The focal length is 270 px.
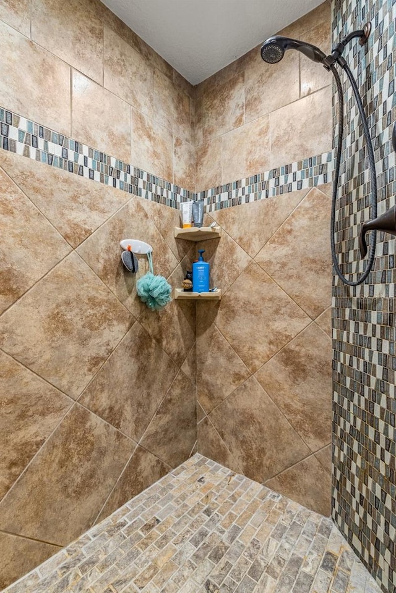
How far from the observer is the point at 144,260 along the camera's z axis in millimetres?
1420

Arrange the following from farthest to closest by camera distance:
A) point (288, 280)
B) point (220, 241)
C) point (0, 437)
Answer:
point (220, 241) → point (288, 280) → point (0, 437)

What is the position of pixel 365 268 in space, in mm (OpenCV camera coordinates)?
(623, -105, 1011)

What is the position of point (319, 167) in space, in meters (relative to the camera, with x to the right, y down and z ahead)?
(0.57, -0.60, 1.26)

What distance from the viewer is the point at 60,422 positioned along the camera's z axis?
109 cm

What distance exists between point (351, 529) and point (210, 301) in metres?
1.21

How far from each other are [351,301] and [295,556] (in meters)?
1.02

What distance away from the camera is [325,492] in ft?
4.10

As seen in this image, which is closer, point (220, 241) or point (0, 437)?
point (0, 437)

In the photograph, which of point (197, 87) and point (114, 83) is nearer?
point (114, 83)

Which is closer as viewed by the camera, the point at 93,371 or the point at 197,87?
the point at 93,371

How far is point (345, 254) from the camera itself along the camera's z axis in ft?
3.76

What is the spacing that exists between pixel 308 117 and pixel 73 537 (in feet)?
7.01

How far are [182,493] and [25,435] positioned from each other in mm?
853

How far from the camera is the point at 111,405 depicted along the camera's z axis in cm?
127

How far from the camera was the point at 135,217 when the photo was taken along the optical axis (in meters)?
1.38

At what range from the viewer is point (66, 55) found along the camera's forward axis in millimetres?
1115

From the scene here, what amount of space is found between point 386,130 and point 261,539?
1632 millimetres

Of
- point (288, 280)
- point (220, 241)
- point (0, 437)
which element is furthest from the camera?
point (220, 241)

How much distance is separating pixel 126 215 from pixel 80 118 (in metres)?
0.43

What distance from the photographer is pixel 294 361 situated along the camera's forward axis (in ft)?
4.42

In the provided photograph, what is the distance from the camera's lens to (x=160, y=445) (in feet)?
4.98

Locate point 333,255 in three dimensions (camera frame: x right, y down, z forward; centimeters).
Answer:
(56, -17, 112)
